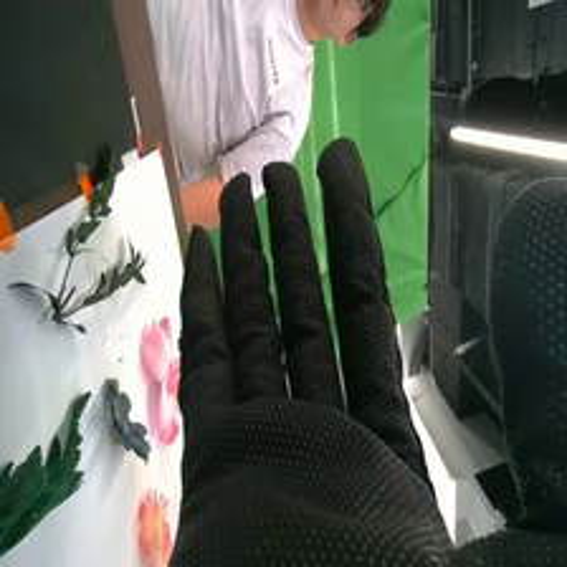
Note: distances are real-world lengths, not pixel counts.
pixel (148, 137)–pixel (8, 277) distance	23 cm
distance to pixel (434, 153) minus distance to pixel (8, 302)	248 cm
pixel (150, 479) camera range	27 cm
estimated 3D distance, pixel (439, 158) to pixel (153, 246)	279 cm
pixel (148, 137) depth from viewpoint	36 cm
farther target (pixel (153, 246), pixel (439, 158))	pixel (439, 158)
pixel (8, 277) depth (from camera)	15 cm
